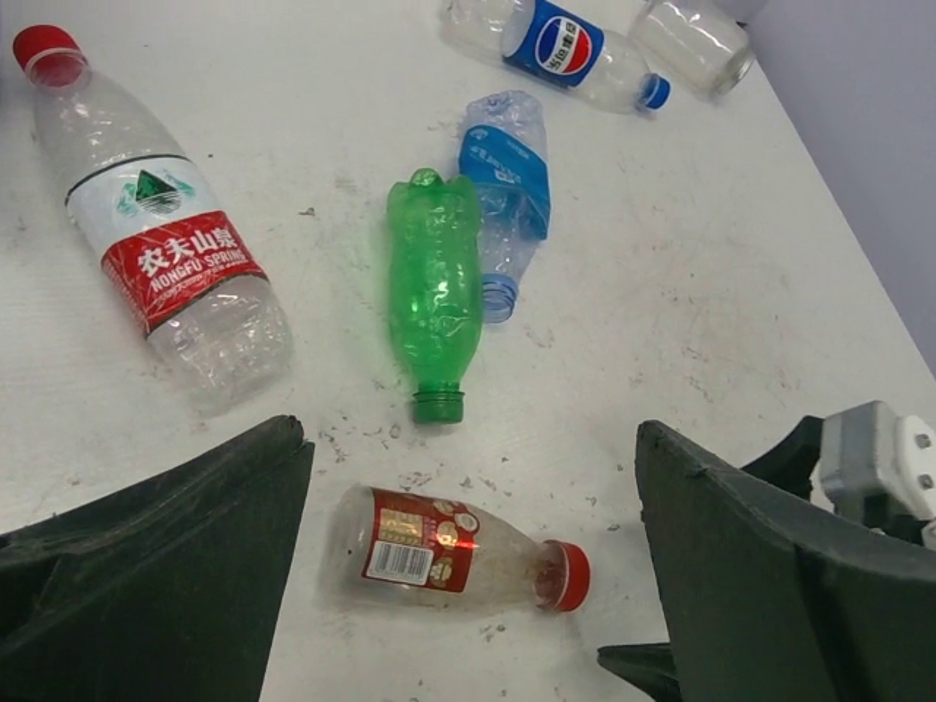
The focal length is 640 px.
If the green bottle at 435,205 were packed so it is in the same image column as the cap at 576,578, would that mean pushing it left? no
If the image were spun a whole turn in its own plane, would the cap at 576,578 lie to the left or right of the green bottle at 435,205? right
